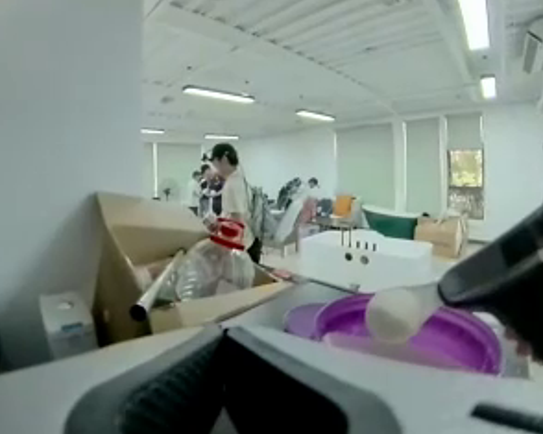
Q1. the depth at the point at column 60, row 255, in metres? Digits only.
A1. 1.025

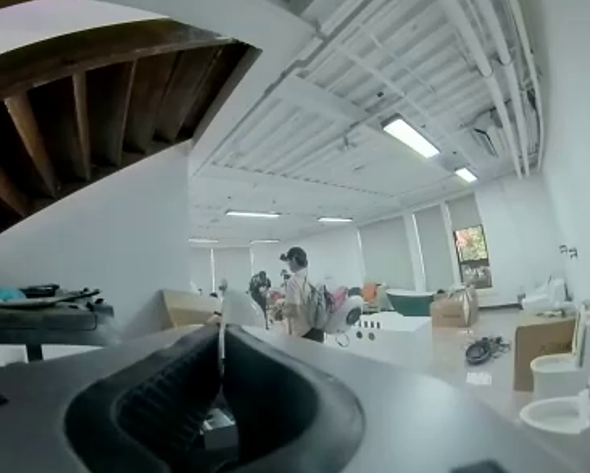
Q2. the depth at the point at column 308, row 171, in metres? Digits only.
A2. 3.652

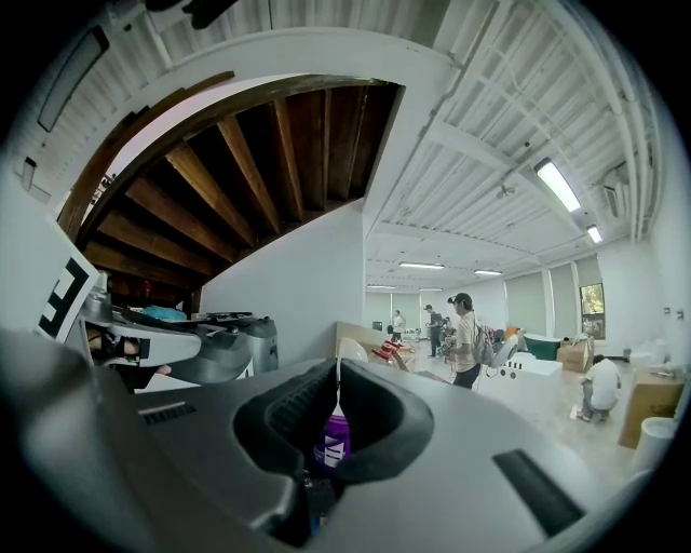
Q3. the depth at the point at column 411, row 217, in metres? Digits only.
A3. 2.277

